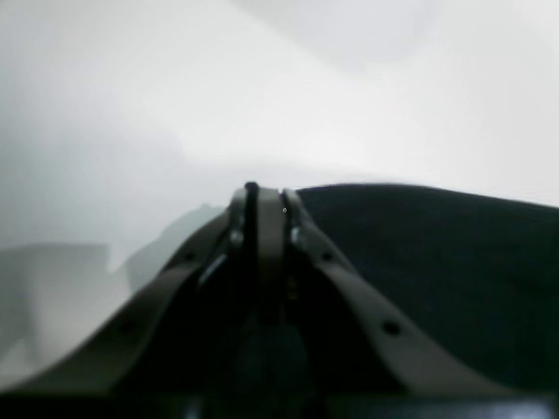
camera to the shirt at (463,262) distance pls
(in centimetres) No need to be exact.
16
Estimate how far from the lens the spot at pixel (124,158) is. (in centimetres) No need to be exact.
15
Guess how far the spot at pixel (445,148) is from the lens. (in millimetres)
173
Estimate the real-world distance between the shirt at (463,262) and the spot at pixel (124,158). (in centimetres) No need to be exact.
17
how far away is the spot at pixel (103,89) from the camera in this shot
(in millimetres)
151
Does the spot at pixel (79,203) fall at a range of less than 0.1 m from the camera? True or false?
False
